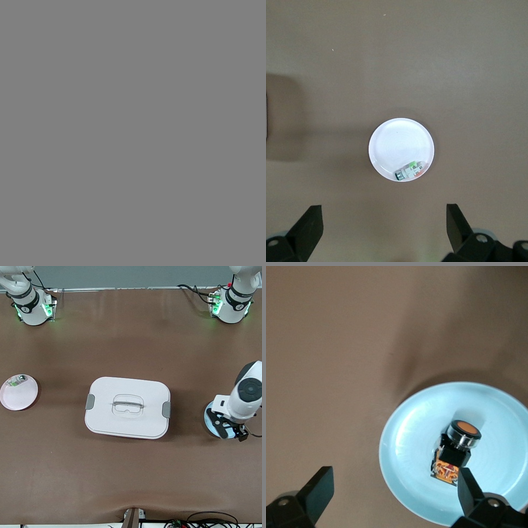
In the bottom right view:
Input: What is the lateral distance, with direction, from the gripper tips to the blue plate at <407, 446>?
Output: That's 8 millimeters right.
Input: Quick check: fingertips to the blue plate at <407, 446>, along the approach axis, how far?
Output: The blue plate at <407, 446>: 93 millimeters.
Input: how far do my fingers have to go to hit the orange switch at <456, 451>, each way
Output: Travel 60 millimeters right, 3 millimeters up and 58 millimeters forward.
